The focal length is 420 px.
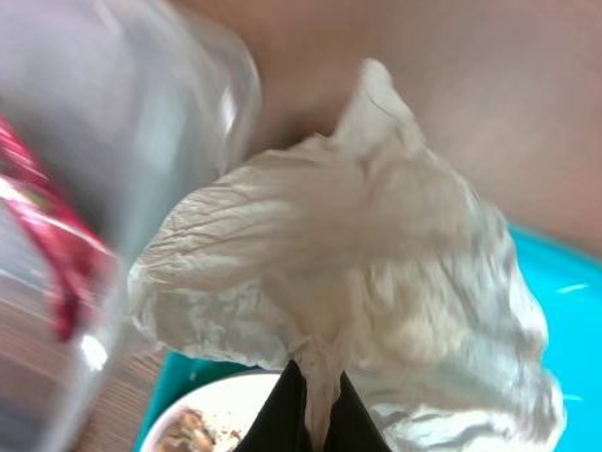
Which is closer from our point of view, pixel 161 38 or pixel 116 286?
pixel 161 38

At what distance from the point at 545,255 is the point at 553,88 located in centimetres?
8.1

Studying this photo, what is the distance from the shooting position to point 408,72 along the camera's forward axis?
0.204m

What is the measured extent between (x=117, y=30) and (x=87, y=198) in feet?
0.296

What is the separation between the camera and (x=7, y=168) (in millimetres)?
239

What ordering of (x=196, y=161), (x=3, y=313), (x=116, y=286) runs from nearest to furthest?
(x=196, y=161), (x=116, y=286), (x=3, y=313)

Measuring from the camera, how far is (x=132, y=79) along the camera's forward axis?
0.718ft

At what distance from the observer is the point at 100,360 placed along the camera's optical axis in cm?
26.7

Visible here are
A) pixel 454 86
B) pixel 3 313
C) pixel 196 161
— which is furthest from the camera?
pixel 3 313

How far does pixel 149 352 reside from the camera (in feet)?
0.852

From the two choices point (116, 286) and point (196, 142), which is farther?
point (116, 286)

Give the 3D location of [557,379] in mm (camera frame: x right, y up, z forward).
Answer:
(140, -84, 224)

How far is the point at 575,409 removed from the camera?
227mm

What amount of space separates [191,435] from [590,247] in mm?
243

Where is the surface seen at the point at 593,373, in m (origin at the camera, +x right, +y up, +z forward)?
(0.159, -0.080, 0.221)

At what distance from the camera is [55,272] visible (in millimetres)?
254

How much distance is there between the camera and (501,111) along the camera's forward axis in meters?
0.201

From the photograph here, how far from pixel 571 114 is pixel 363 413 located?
195mm

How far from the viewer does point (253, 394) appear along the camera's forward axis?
237 millimetres

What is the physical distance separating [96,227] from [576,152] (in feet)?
0.841

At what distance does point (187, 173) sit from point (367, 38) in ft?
0.374

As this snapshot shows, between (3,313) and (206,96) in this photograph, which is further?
(3,313)

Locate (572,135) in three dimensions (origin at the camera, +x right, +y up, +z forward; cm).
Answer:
(13.2, 4.4, 19.9)
